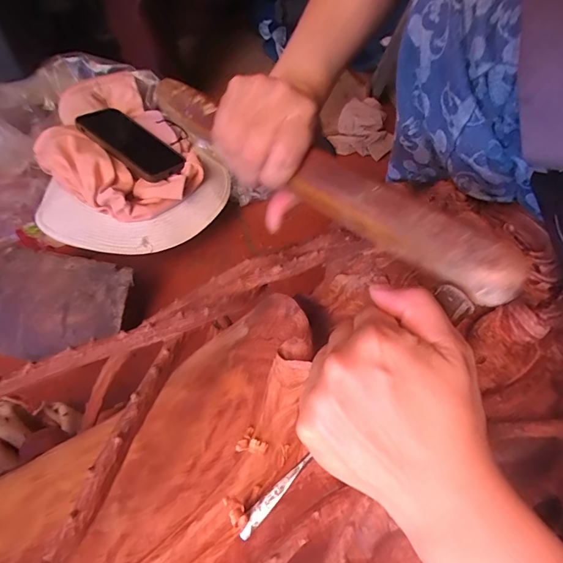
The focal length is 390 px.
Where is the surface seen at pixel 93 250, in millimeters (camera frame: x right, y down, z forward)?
(-255, -42, 532)

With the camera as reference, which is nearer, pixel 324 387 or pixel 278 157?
pixel 324 387

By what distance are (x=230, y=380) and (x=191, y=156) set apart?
17.29 inches

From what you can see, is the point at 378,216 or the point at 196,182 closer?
the point at 378,216

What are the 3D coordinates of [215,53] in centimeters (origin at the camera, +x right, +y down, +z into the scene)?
(-17.5, -60.2, 103.1)

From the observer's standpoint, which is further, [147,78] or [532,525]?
[147,78]

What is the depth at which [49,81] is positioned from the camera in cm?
68.0

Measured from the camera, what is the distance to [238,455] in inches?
8.71

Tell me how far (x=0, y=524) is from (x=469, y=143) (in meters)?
0.374

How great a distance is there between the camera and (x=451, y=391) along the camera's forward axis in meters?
0.175

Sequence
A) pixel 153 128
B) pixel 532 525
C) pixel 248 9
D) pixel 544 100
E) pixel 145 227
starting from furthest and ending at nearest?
pixel 248 9 > pixel 153 128 > pixel 145 227 > pixel 544 100 > pixel 532 525

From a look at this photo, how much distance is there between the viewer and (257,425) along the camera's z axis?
23.2cm

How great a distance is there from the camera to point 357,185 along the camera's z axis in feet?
0.772

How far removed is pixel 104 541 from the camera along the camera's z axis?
0.596 ft

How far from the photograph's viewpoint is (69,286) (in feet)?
1.685

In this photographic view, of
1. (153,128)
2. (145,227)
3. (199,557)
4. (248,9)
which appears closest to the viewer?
(199,557)

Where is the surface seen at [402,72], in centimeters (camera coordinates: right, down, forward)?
(10.1, -17.4, 32.5)

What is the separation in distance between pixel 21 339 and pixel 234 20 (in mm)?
952

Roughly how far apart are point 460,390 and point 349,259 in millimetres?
177

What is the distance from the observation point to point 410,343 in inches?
7.14

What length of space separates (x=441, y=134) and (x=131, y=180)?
16.30 inches

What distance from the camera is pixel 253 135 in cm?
25.5

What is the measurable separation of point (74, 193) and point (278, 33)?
67.6 centimetres
